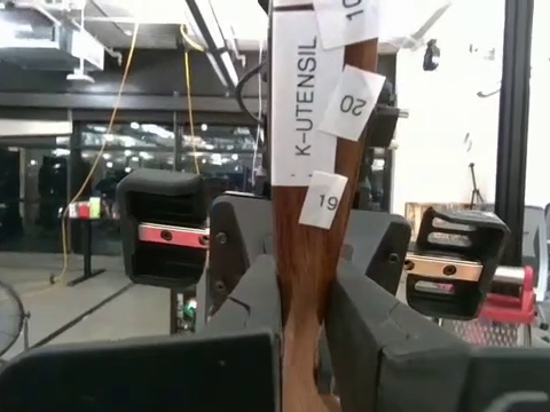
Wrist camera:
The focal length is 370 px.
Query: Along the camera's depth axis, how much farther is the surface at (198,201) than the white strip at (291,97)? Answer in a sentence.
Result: The depth of the surface at (198,201) exceeds that of the white strip at (291,97) by 11.8 centimetres.
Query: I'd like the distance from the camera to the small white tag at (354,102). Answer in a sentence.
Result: The small white tag at (354,102) has a depth from the camera of 7.1 centimetres.
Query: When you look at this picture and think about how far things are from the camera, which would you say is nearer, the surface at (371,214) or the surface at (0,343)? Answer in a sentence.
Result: Between the surface at (371,214) and the surface at (0,343), the lens is nearest to the surface at (371,214).
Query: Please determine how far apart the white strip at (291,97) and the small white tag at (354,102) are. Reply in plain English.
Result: Straight-line distance, the white strip at (291,97) to the small white tag at (354,102): 1.2 centimetres.
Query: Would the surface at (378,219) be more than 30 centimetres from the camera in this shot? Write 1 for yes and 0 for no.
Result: 0
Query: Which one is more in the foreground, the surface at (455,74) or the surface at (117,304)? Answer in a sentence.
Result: The nearer to the camera, of the surface at (455,74) and the surface at (117,304), is the surface at (117,304).
